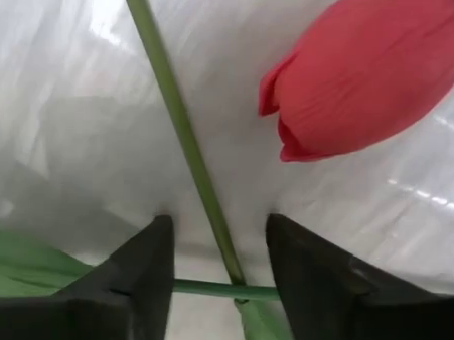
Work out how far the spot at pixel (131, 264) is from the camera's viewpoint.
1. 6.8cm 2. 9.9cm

1. 6.8cm

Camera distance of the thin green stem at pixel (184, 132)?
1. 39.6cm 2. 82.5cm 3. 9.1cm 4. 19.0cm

3. 9.1cm

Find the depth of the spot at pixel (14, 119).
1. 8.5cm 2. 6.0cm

1. 8.5cm

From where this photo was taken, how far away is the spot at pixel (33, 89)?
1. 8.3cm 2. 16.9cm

1. 8.3cm

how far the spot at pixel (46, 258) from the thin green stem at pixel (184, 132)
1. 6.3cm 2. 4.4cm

1. 6.3cm

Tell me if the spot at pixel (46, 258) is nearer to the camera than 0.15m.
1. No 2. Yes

2. Yes

